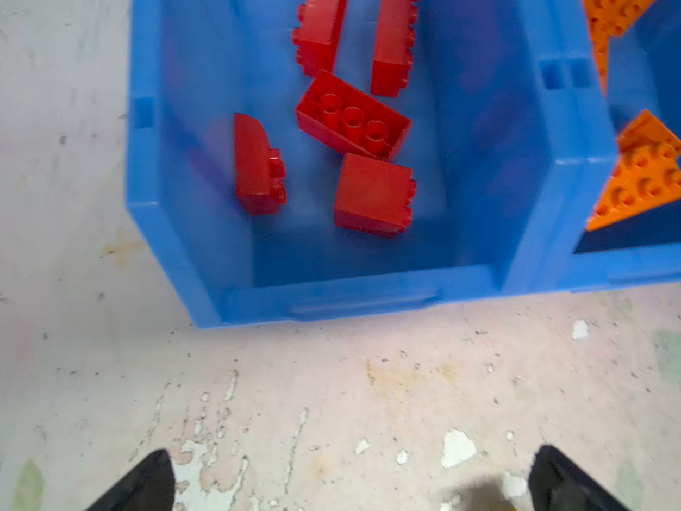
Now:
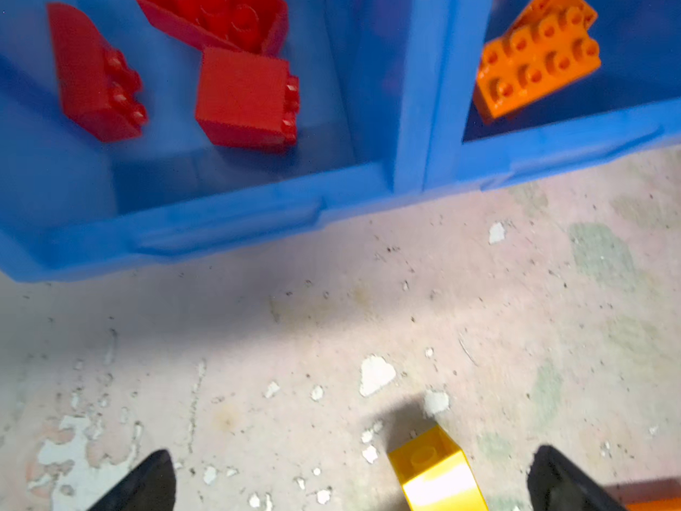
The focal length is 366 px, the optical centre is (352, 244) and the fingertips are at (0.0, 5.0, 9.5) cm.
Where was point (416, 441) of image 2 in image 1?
out of view
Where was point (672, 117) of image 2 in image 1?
out of view
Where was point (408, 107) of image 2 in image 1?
[530, 233]
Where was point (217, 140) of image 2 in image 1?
[341, 223]
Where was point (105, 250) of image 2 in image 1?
[263, 312]
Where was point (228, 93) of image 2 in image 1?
[361, 190]
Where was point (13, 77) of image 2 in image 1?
[208, 165]
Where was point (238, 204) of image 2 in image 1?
[368, 286]
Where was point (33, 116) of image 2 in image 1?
[217, 194]
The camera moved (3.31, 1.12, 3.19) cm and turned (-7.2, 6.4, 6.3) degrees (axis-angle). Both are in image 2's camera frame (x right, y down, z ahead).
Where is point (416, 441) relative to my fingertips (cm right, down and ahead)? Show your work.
Same point in image 1: out of view, so can't triangulate
Estimated depth ~ 18.8 cm
Right of the camera ~ 3.3 cm
Down from the camera ~ 9.4 cm
From the fingertips = (right, down, depth) - fingertips = (3.3, 9.4, 18.8) - (0.0, 5.0, 9.5) = (3.3, 4.4, 9.3) cm
Between the fingers? no
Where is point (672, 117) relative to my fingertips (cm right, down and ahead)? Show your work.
Same point in image 1: out of view, so can't triangulate
Estimated depth ~ 16.0 cm
Right of the camera ~ 14.0 cm
Down from the camera ~ -5.3 cm
From the fingertips = (right, down, depth) - fingertips = (14.0, -5.3, 16.0) - (0.0, 5.0, 9.5) = (14.0, -10.3, 6.5) cm
Between the fingers? no
